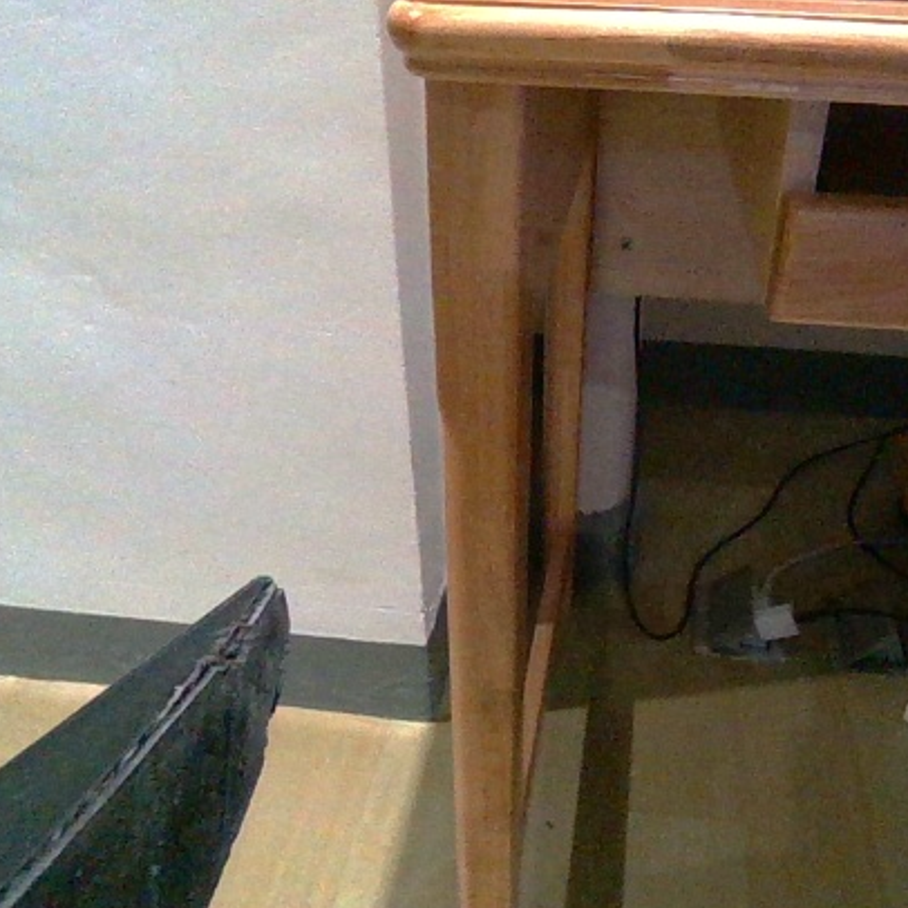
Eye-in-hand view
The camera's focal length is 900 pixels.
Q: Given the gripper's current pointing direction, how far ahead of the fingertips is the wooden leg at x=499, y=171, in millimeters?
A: 263mm
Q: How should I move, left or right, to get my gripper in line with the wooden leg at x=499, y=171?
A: Left
